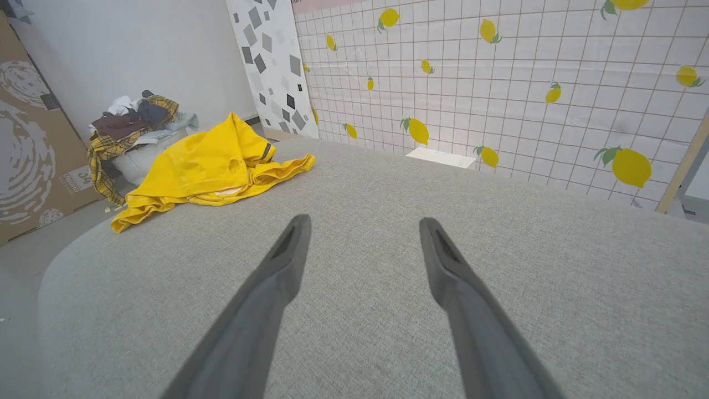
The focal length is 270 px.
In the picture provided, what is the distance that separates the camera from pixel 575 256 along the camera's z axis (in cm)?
22.7

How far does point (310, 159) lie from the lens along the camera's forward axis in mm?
432

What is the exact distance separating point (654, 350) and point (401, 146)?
3.113 ft

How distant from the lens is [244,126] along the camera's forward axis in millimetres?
417

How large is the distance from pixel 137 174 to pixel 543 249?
62.55 inches

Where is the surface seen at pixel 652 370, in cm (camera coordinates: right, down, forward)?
(17.4, 10.1, 14.7)

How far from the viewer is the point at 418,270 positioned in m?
0.233

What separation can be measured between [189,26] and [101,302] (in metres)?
1.902

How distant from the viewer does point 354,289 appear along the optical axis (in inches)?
8.90

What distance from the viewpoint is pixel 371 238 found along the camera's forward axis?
275 mm

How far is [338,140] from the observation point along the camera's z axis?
1301 mm

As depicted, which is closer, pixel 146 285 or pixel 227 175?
pixel 146 285

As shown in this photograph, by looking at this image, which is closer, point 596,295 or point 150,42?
point 596,295

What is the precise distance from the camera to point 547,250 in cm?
23.5

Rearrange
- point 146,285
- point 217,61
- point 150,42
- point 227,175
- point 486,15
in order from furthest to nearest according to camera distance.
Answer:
point 217,61
point 150,42
point 486,15
point 227,175
point 146,285

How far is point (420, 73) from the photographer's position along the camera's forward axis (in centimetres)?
87.0

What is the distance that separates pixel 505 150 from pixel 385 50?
1.662ft

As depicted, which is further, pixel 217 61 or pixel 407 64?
pixel 217 61

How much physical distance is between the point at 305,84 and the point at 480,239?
1.186 metres

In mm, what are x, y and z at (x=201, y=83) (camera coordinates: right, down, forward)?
(-1002, -750, 1756)

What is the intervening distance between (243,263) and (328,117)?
1073 millimetres

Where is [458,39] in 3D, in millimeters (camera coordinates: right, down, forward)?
(289, -441, 749)

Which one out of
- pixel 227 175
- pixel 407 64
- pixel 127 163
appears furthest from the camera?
pixel 127 163
